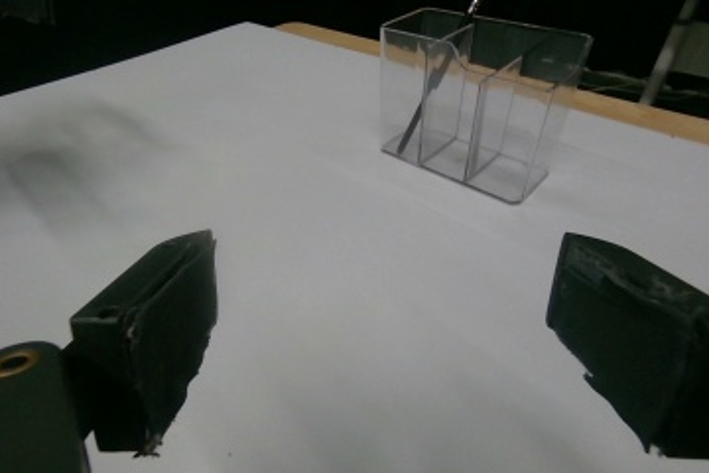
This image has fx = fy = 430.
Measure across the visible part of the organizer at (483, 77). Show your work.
Physical size ~ 13.4 cm
Edges: (381, 63), (563, 124)
Size in the image = sqrt((563 - 381)**2 + (124 - 63)**2) = 192 px
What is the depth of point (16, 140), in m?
0.417
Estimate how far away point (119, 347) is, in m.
0.060
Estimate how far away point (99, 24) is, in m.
0.999
